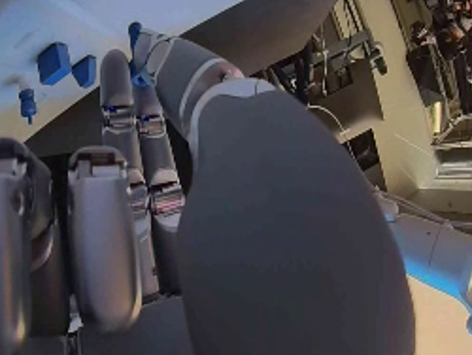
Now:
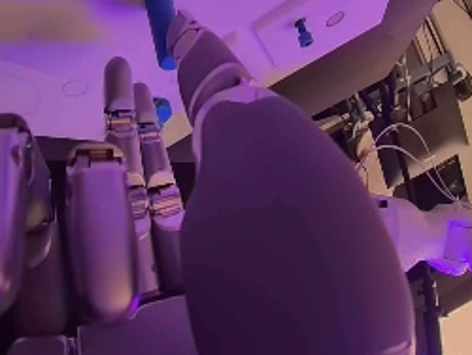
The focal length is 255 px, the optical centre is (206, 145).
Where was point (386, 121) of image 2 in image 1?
[300, 98]
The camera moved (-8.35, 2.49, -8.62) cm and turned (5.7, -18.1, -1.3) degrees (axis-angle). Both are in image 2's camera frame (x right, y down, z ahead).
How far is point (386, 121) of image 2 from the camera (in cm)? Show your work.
Same point in image 1: (300, 98)
Lens distortion: too large to triangulate
Estimated depth: about 76.6 cm
